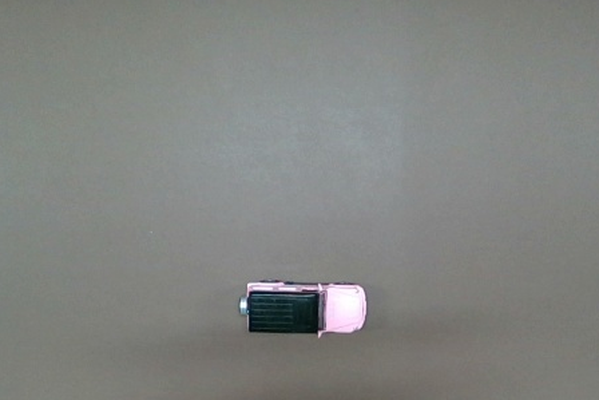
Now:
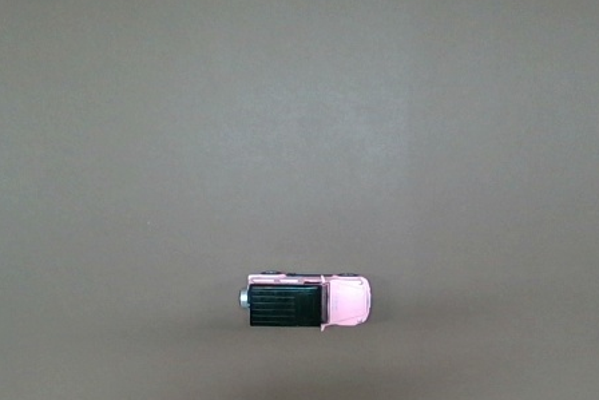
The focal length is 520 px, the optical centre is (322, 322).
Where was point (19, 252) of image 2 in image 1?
[25, 259]
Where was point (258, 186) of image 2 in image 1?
[258, 197]
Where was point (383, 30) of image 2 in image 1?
[379, 50]
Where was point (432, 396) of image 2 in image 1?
out of view
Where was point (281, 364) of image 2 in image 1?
[279, 370]
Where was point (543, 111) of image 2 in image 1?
[532, 128]
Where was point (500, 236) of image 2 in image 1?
[491, 247]
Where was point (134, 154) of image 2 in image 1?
[139, 165]
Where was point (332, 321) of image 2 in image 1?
[328, 328]
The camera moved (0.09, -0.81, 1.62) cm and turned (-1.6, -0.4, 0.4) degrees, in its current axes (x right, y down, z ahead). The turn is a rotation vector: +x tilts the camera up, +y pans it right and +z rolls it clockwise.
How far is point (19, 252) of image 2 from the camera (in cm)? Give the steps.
In image 1: (25, 259)
Lens distortion: small
Without the rotation = (25, 259) rotated by (1.6, 0.4, -0.4) degrees = (28, 247)
Disparity in x = 28 - 19 = 9 px, too small to triangulate
Depth ~ 54.3 cm
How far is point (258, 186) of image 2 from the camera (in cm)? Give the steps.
In image 1: (258, 197)
Lens distortion: small
Without the rotation = (258, 197) rotated by (1.6, 0.4, -0.4) degrees = (260, 182)
Disparity in y = 182 - 186 = -4 px, too small to triangulate
Depth ~ 52.9 cm
